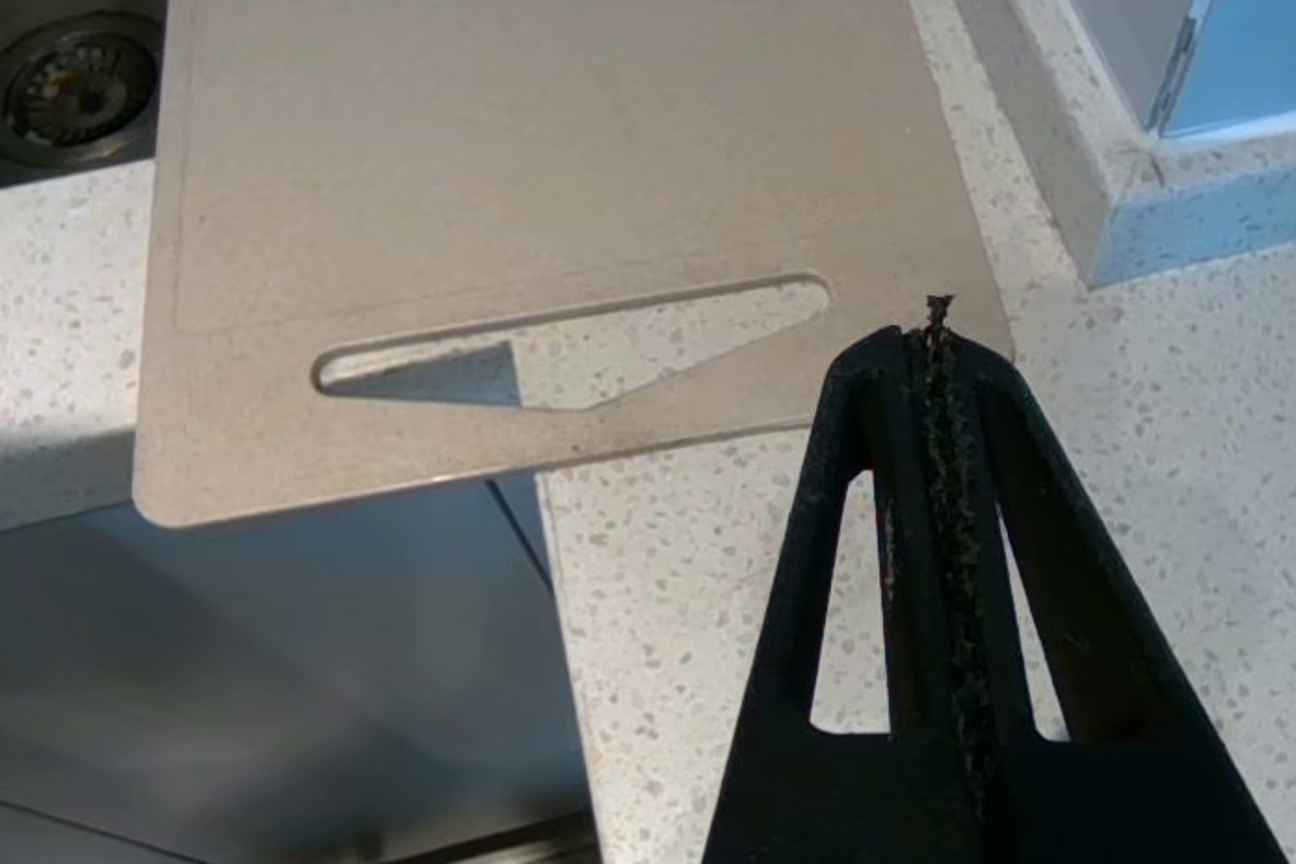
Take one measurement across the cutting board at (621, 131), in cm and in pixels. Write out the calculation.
Real size ≈ 25.5 cm
Opposite edges: (160, 131), (945, 131)
Apparent size = 945 - 160 = 785 px
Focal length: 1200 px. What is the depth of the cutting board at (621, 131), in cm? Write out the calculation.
Depth = focal length × real size / apparent size = 1200 × 25.5 / 785 = 39.0 cm
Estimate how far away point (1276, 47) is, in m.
0.31
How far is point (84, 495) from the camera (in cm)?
35.9
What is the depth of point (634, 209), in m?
0.37
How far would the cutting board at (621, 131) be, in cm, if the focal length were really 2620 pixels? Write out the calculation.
Depth = focal length × real size / apparent size = 2620 × 25.5 / 785 = 85.1 cm
